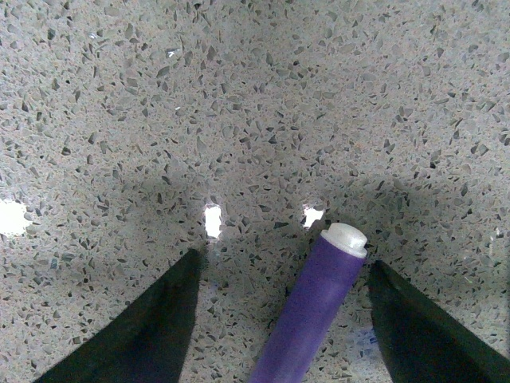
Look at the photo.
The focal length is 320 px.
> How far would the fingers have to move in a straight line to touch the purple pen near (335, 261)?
17 mm.
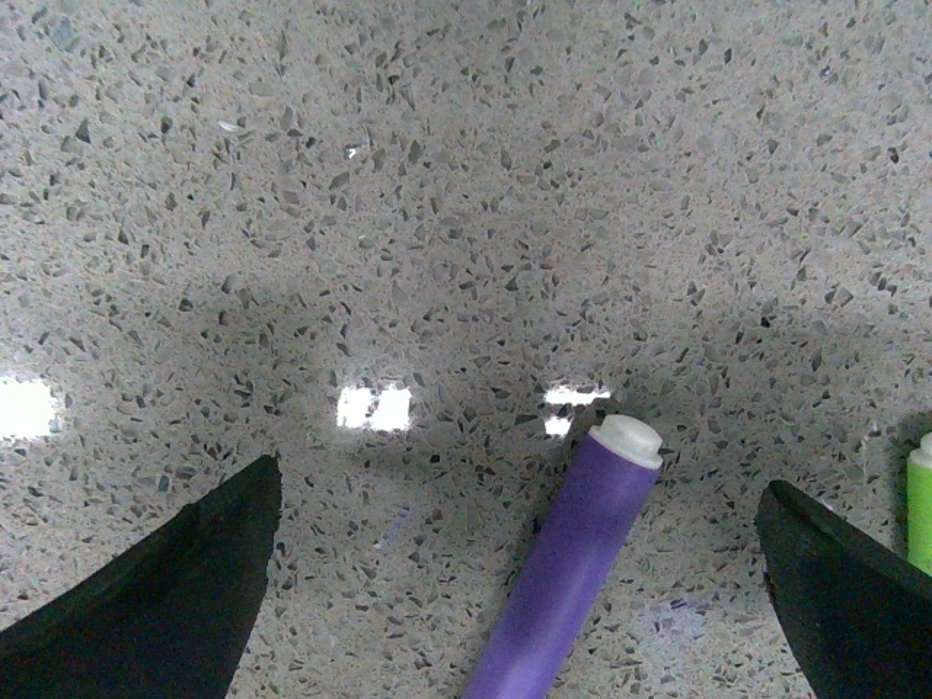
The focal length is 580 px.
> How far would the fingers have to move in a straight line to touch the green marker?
85 mm.
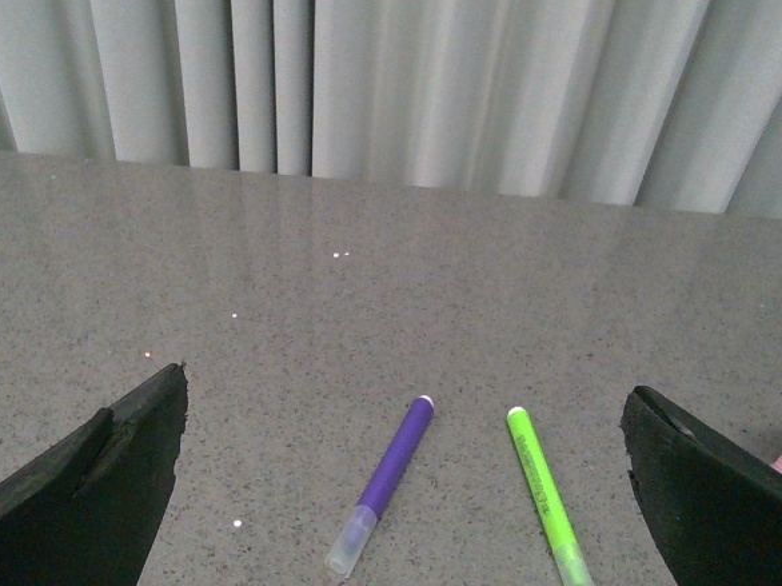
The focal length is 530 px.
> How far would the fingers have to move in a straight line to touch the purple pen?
231 mm.
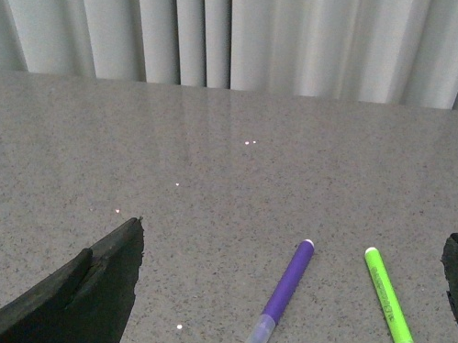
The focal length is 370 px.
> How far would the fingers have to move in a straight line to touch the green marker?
257 mm.
